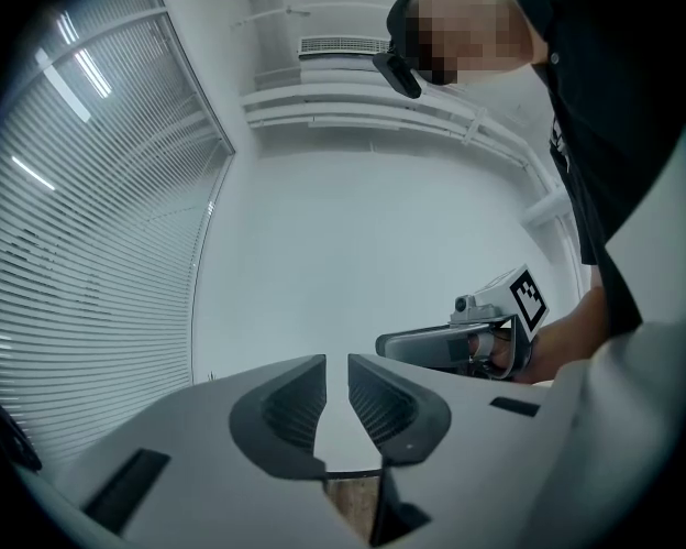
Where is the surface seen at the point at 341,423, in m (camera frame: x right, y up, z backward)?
(-0.008, -0.953, -0.854)

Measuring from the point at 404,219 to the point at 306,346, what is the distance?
1142 mm

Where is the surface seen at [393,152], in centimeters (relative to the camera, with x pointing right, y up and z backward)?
(50.5, 122.5, -140.1)

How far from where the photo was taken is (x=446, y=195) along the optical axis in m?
1.30

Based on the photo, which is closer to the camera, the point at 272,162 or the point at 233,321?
the point at 233,321

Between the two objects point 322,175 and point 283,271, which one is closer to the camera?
point 283,271

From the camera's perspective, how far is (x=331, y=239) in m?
1.14

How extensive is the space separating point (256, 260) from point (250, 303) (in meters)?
0.30

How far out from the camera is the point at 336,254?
1.11 meters

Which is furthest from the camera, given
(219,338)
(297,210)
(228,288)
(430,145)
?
(430,145)

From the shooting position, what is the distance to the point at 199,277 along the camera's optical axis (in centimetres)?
77.1

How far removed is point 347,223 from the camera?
46.20 inches

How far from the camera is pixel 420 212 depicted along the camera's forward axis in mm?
1228

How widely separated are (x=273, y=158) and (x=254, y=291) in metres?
1.27

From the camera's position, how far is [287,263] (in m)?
1.09

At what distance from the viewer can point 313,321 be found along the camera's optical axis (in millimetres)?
1006

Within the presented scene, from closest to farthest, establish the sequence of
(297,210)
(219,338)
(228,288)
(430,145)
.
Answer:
(219,338) → (228,288) → (297,210) → (430,145)

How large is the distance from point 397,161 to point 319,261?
4.082 feet

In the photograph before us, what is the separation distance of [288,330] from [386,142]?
197.4 cm

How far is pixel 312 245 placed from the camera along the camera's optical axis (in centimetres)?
112.3

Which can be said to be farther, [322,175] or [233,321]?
[322,175]

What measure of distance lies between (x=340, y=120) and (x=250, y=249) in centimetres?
135.8

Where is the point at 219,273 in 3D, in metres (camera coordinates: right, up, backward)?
(-0.815, 0.006, -0.943)
